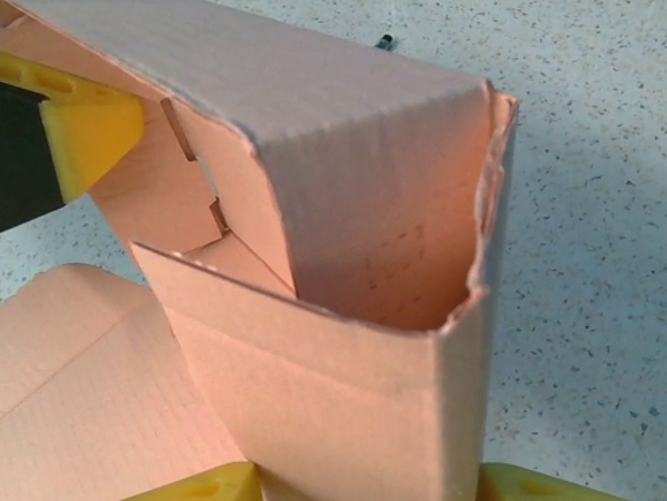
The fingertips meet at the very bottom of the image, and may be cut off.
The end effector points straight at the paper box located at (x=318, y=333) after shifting 1 cm left and 4 cm up.
